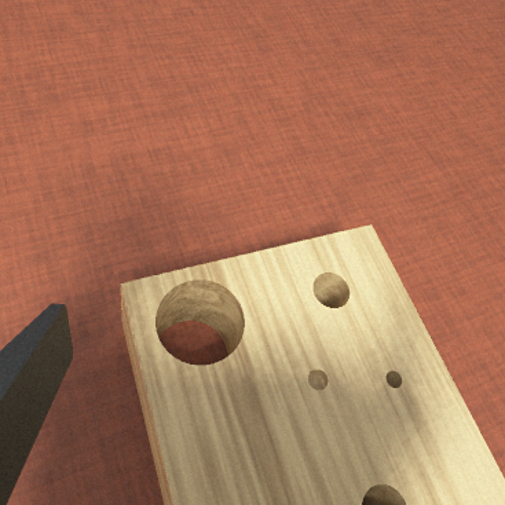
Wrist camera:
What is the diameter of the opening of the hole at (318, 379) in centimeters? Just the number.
0.7
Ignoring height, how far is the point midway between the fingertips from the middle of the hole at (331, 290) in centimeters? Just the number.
4.7
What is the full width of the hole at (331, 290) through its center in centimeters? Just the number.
1.4
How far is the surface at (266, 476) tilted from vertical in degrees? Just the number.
90
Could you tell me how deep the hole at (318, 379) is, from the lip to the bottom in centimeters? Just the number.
0.4
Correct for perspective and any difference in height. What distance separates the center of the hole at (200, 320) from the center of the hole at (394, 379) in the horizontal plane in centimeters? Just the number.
6.6
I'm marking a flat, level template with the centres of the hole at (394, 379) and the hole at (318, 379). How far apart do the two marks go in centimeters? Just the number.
2.6
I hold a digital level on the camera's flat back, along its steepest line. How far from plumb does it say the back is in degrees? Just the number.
60
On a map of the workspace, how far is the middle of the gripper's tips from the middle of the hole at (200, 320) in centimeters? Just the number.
2.9
